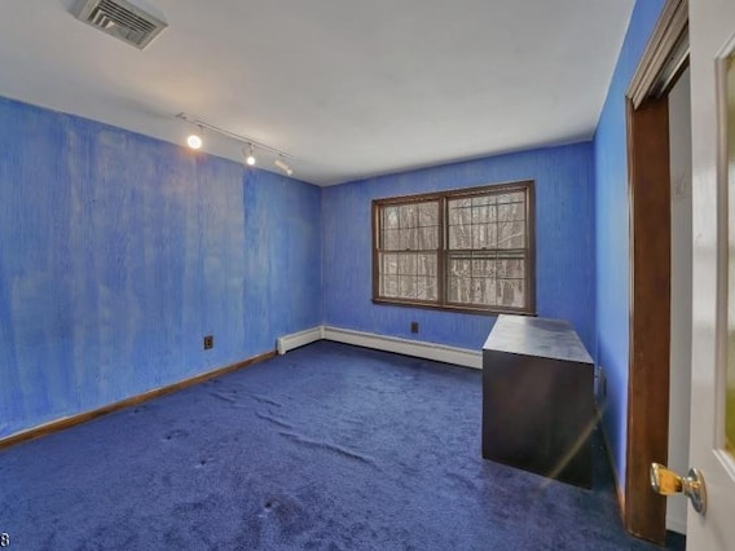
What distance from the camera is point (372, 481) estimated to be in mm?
1789

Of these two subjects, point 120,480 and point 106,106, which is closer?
point 120,480

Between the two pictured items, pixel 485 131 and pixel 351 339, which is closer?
pixel 485 131

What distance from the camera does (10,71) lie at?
1712 mm

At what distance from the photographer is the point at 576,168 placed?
308 cm

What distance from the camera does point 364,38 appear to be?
156cm

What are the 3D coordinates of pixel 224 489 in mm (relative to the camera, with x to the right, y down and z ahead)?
(-791, 1174, 1693)

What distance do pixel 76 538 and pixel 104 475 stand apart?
46 cm

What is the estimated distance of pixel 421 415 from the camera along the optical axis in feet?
8.33

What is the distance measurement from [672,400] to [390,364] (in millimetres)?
2580

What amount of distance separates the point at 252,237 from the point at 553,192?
3.24m

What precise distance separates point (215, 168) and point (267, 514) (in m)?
3.10

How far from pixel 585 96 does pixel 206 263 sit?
349 cm

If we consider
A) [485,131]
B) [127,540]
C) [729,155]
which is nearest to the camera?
[729,155]

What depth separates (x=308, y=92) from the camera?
2.05 metres

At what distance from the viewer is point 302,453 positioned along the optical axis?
2029 millimetres

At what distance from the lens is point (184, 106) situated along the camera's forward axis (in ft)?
7.14

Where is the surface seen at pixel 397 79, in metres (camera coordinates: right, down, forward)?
(0.18, -1.20, 1.94)

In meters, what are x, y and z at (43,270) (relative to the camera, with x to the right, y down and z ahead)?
(-2.32, -0.03, 2.14)

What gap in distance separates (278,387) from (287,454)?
1.07 meters

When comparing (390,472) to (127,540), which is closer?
(127,540)

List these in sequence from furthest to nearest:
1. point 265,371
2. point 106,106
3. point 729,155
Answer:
point 265,371
point 106,106
point 729,155

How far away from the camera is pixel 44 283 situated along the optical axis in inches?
84.8
